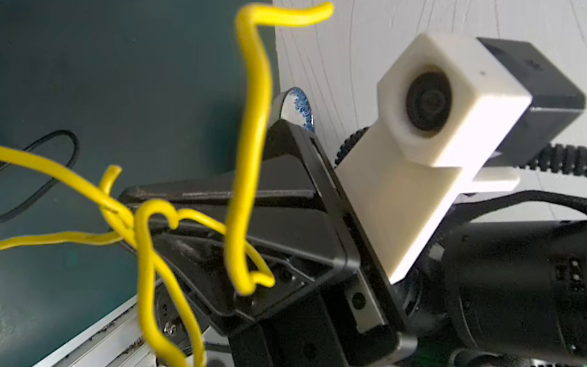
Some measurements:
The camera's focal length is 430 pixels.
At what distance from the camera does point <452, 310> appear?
0.227 meters.
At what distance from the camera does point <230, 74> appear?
0.510 meters.
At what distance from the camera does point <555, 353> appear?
0.213 meters.
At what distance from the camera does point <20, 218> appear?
0.254 meters.
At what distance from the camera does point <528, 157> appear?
0.157 meters.
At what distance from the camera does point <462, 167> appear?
0.148 meters.
